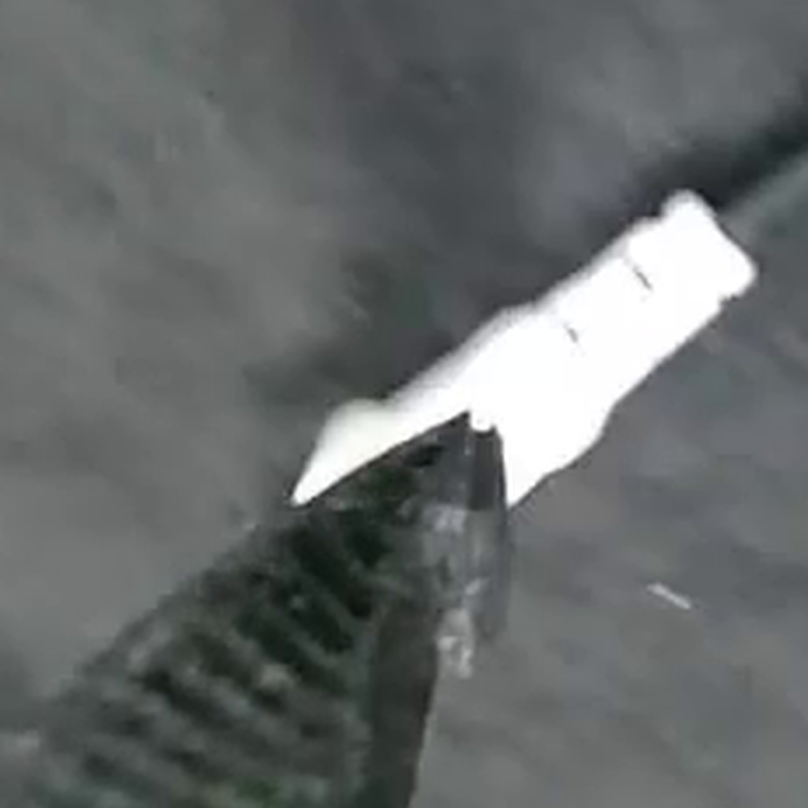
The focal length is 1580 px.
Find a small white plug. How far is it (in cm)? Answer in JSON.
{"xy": [554, 351], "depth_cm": 13.2}
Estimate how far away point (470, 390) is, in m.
0.135
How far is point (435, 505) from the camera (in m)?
0.117
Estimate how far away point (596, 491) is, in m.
0.140
